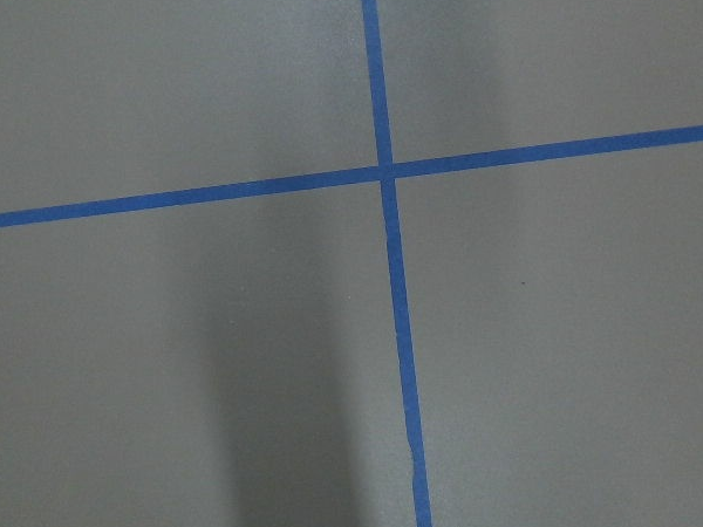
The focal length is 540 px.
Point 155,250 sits 15 inches from the camera.
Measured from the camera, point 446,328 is 14 inches away.
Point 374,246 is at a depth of 14 inches.
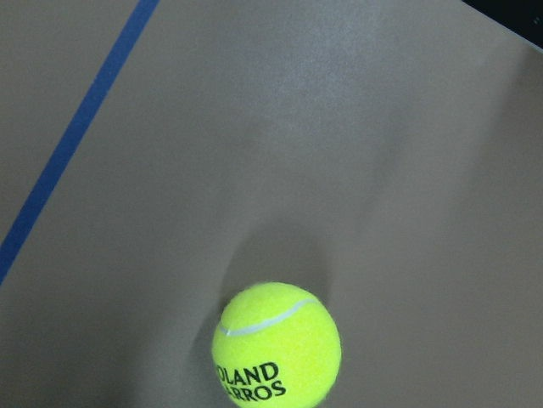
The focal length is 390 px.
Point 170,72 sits 9 inches from the camera.
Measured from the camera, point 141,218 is 9 inches away.
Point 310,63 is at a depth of 10 inches.
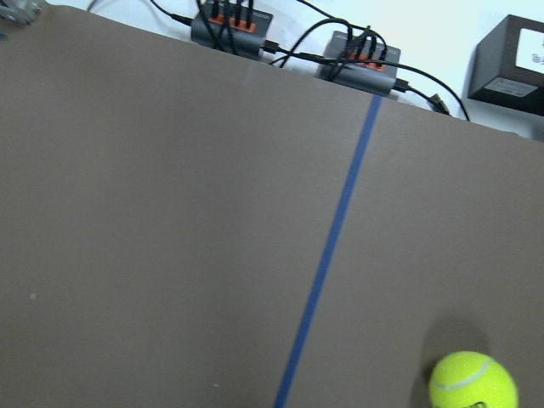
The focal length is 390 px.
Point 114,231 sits 14 inches from the camera.
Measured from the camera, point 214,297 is 14 inches away.
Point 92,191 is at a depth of 14 inches.
